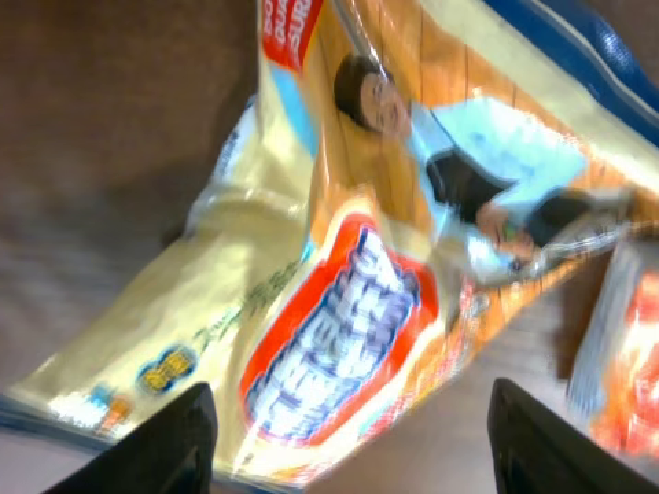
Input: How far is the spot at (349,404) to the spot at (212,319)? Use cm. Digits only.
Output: 5.0
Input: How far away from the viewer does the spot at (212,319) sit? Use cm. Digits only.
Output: 14.3
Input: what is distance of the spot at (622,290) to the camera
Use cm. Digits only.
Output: 13.3
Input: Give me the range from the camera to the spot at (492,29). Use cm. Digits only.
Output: 9.9
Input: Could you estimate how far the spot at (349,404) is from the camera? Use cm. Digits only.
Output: 13.5
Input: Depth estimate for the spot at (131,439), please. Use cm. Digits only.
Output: 7.0
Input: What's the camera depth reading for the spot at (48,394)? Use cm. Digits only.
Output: 15.3
